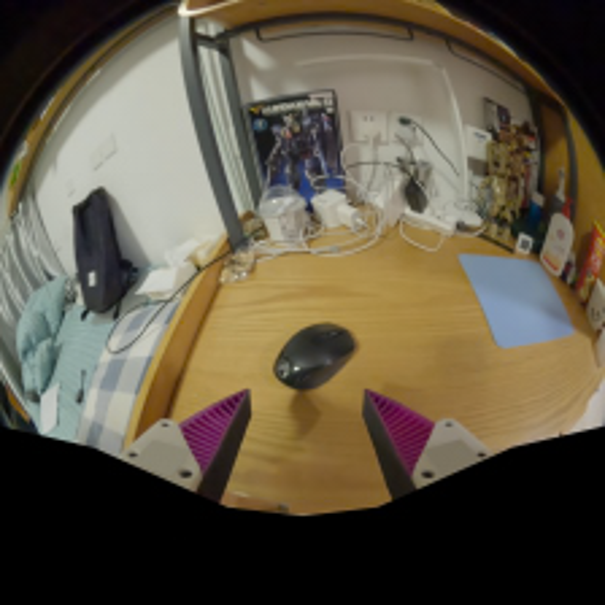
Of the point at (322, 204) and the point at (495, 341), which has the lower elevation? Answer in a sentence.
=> The point at (495, 341) is lower.
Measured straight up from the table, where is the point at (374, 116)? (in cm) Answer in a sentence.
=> Its height is 23.3 cm.
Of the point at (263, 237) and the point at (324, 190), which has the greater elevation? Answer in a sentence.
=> The point at (324, 190) is higher.
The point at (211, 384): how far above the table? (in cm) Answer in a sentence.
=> Its height is 0.0 cm.
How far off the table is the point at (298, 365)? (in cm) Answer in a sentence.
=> Its height is 3.3 cm.
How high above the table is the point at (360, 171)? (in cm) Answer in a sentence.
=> It's 8.3 cm up.
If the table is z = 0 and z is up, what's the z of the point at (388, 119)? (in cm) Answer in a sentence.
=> It's 22.8 cm up.
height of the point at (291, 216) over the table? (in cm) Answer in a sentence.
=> It's 6.6 cm up.
